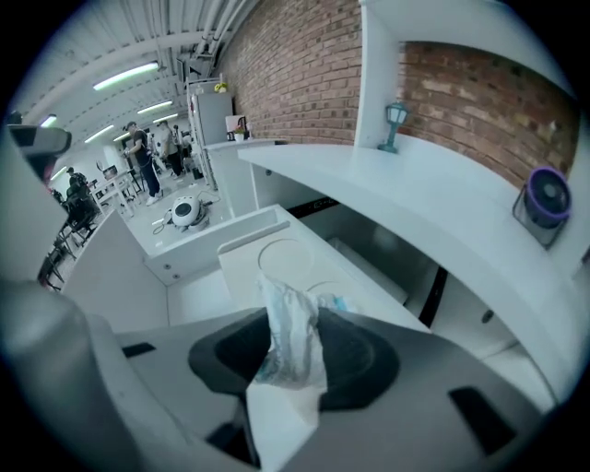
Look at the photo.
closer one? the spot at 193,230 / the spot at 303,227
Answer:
The spot at 303,227.
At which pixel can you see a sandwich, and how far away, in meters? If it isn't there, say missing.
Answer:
missing
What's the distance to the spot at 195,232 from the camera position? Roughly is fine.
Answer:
1.27m.
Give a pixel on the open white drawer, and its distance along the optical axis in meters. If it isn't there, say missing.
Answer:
198,263, 0.25m
